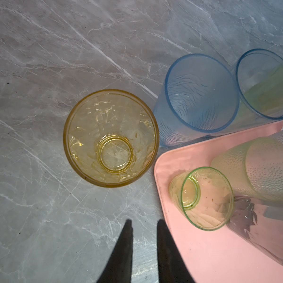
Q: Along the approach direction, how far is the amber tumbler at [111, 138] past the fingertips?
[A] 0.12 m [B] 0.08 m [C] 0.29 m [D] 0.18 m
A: [D] 0.18 m
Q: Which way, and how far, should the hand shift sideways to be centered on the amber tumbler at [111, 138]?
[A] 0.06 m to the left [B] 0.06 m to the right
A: [A] 0.06 m to the left
